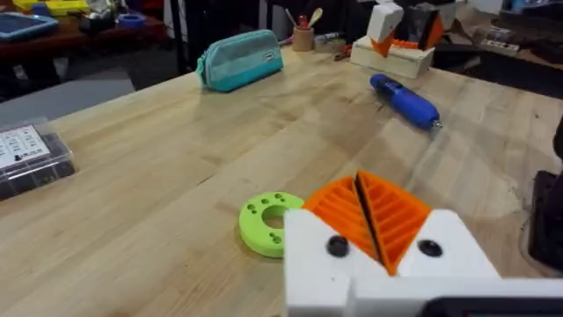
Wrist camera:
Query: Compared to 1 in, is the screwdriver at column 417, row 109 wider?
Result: yes
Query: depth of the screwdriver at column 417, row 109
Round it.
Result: 56 cm
